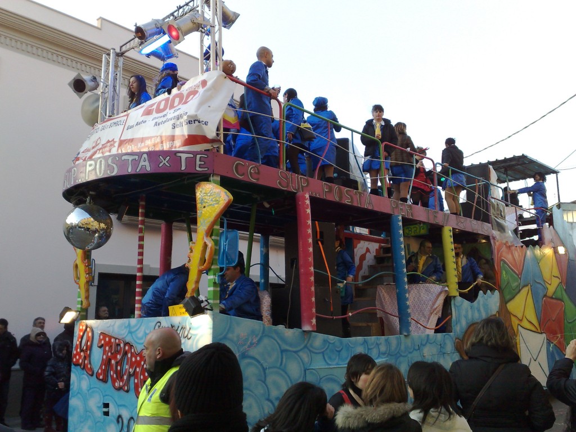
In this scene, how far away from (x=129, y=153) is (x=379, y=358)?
3.95 meters

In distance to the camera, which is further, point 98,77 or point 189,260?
point 98,77

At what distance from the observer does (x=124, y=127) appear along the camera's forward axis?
20.6 ft

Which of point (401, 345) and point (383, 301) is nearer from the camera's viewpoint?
point (401, 345)

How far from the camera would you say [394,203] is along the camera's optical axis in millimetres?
7859

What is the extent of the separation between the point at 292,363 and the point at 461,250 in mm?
4972

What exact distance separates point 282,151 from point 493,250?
17.7 feet

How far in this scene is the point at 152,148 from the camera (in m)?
5.84

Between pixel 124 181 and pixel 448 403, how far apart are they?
13.9 feet

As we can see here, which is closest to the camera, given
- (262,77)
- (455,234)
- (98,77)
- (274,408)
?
(274,408)

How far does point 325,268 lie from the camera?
7910 mm

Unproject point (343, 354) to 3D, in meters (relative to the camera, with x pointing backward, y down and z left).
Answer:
(-6.40, 1.63, -0.65)

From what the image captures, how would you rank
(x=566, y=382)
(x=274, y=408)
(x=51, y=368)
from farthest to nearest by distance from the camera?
(x=51, y=368) → (x=274, y=408) → (x=566, y=382)

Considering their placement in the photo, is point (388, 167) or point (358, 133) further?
point (388, 167)

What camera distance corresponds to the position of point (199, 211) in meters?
5.45

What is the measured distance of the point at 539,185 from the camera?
13.6 m

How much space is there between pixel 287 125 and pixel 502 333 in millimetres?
4919

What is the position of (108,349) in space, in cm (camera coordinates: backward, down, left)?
(-622, 152, 205)

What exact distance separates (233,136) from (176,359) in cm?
380

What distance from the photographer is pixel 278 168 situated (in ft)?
20.7

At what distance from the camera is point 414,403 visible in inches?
133

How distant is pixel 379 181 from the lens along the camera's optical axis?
929 cm

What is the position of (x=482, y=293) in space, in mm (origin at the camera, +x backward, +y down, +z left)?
(-9289, 1331, -3321)
